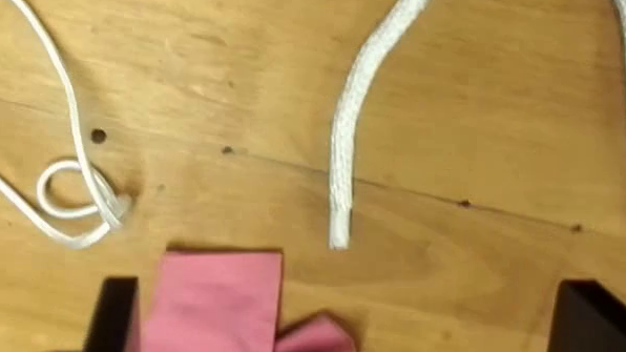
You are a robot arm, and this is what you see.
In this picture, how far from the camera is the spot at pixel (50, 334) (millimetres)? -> 495 millimetres from the camera.
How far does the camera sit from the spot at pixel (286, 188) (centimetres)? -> Close to 46.8 centimetres.
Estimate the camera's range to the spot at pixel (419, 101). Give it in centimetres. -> I'd say 45.3 centimetres.
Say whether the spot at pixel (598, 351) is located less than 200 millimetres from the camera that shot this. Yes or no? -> yes
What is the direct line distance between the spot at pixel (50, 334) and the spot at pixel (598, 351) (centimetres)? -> approx 41.9 centimetres
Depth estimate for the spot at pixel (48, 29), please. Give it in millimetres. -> It's 428 millimetres away.
